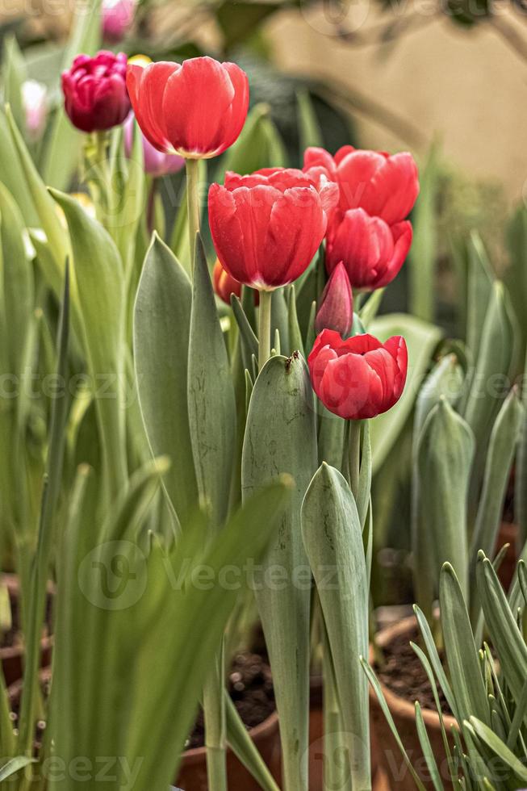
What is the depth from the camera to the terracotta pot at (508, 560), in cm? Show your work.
Opposite edges: (507, 522), (507, 591)
Physical size across the line of sight: about 5.1 cm
Size in the image = 591 - 522 = 69 px
Focal length: about 2400 px
Distance = focal length * physical size / size in the image = 2400 * 5.1 / 69 = 177.4 cm
